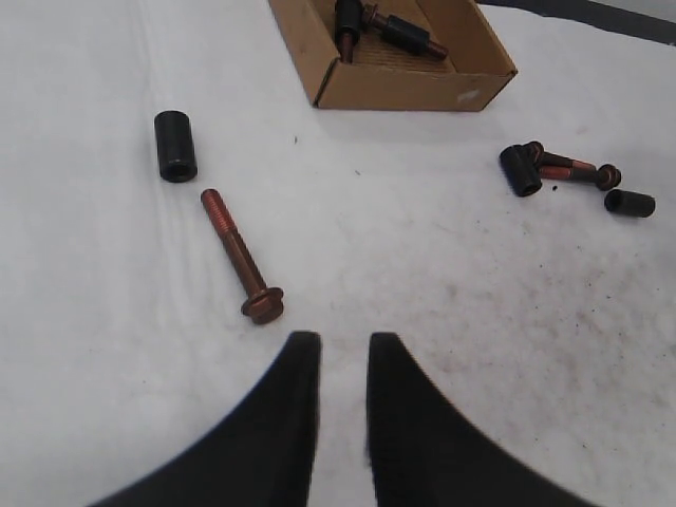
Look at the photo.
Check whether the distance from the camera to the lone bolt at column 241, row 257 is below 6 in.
no

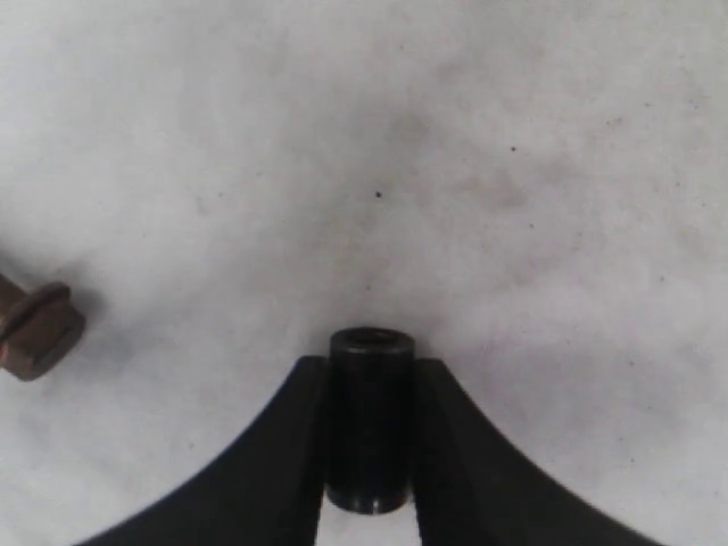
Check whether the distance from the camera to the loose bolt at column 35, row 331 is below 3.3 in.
no

